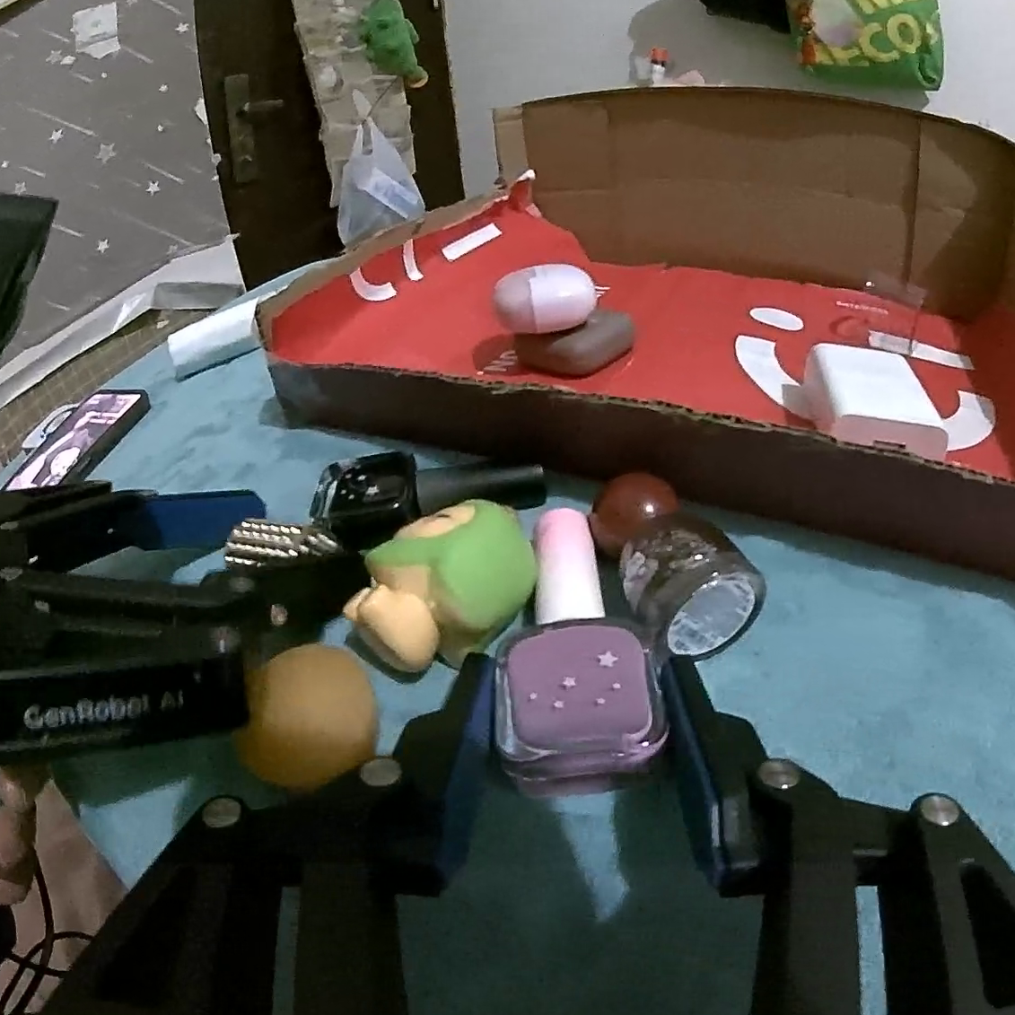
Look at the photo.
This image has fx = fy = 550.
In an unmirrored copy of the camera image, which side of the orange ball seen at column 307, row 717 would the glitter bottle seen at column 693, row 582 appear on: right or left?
right
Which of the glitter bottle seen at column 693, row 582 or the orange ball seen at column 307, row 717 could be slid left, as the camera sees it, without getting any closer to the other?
the orange ball
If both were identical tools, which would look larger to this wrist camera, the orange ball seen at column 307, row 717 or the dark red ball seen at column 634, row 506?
the orange ball
